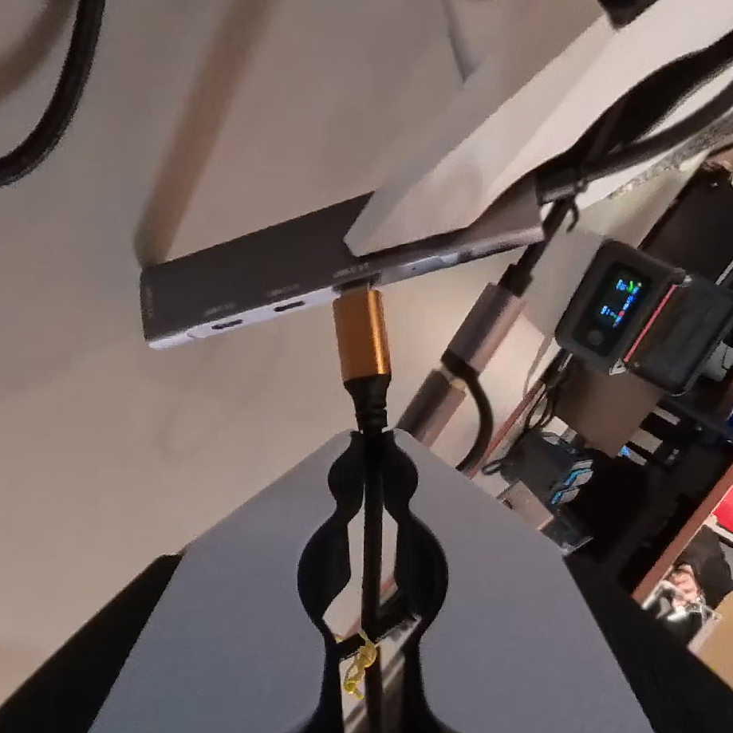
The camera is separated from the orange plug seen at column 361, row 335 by 16 cm.
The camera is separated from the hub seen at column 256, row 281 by 17 cm.
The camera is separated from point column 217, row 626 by 8 cm.
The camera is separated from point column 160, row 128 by 17 cm.
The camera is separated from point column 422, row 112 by 24 cm.
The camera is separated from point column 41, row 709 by 7 cm.
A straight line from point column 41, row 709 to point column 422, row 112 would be 22 cm long.
